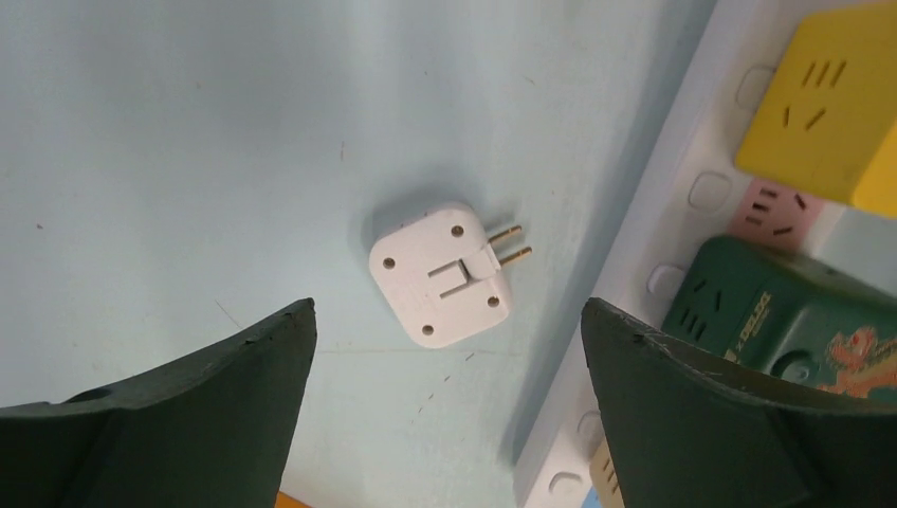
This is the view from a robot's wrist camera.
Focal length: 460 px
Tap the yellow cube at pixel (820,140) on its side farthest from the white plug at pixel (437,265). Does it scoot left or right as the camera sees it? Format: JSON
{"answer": "left"}

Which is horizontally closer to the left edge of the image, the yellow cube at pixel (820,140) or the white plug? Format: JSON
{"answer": "the white plug"}

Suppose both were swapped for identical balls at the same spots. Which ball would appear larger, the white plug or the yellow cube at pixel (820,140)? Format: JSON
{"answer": "the yellow cube"}

